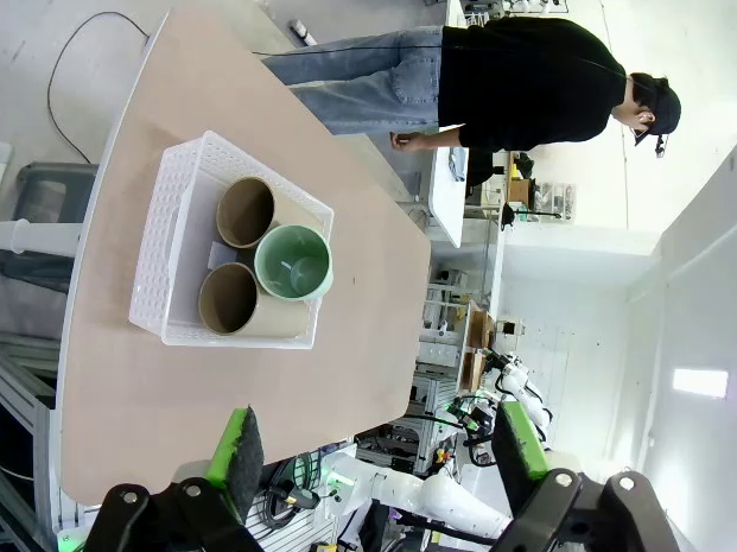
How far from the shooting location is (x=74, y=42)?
3.155 ft

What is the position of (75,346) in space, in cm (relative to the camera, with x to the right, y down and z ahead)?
(-28.3, 6.6, 34.5)

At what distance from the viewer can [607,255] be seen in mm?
3812

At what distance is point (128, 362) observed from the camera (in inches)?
16.00

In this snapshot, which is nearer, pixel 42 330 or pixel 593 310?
pixel 42 330

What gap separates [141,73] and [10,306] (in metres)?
0.95

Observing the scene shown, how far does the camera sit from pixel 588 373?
14.651 feet

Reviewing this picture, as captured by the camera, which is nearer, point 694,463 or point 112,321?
point 112,321

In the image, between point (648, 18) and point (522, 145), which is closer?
point (522, 145)

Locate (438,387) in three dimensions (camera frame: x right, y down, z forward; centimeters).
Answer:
(46.0, 73.1, 273.5)

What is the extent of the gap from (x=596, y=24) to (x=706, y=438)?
4890 mm

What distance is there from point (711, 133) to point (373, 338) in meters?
5.09

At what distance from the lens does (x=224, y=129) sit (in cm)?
51.1

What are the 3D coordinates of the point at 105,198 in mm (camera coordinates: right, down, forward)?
(-261, -77, 367)

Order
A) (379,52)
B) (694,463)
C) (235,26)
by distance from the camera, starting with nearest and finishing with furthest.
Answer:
(379,52), (235,26), (694,463)

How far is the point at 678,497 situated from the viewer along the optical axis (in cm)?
260.2

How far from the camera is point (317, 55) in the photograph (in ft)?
4.75

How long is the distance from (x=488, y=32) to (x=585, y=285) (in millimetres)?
4173

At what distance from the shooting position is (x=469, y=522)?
3.296 feet

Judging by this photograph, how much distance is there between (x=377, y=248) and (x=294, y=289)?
522 mm

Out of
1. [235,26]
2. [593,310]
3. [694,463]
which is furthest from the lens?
[593,310]

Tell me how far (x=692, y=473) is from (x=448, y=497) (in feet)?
9.91

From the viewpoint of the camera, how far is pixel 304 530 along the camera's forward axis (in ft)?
3.51
